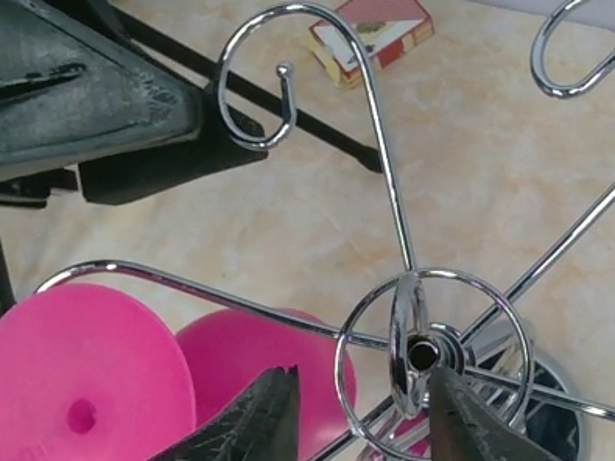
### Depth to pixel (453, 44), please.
593 millimetres

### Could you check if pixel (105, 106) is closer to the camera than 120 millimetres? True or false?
false

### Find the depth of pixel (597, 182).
513 millimetres

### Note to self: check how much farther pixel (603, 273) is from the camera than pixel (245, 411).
376 millimetres

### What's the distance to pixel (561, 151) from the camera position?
531 millimetres

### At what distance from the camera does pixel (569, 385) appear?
466 millimetres

